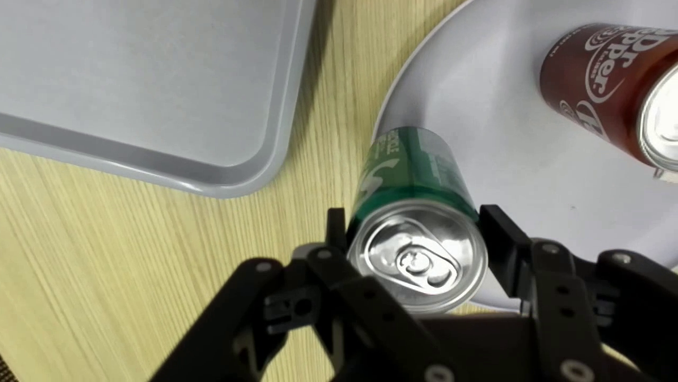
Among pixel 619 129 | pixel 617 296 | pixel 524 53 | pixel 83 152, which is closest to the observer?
pixel 617 296

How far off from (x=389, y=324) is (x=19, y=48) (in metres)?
0.322

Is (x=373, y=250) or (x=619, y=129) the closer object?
(x=373, y=250)

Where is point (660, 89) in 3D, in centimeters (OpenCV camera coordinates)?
(12.6, -3.9, 15.4)

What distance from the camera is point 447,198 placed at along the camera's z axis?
5.82 inches

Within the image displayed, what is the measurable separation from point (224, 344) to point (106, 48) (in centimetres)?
25.7

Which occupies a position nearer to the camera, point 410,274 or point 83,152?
point 410,274

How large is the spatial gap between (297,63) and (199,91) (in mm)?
78

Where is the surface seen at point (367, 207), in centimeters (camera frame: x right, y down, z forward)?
(1.0, 0.8, 15.3)

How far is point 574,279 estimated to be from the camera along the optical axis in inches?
3.83

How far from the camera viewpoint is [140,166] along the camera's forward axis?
290mm

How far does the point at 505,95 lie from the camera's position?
0.852 ft

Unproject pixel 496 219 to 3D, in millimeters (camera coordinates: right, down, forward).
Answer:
(59, 13, 149)

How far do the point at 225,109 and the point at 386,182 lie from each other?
6.41 inches

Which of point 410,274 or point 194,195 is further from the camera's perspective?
point 194,195

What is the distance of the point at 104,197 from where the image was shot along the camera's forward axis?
32.4 cm

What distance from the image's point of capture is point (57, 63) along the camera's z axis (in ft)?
0.885

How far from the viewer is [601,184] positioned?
0.934 ft

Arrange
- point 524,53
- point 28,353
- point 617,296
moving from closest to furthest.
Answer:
point 617,296, point 524,53, point 28,353

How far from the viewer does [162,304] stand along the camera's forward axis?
37.9cm

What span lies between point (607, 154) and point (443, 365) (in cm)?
27.1

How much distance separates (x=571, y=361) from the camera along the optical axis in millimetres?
71

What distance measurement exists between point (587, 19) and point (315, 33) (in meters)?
0.168
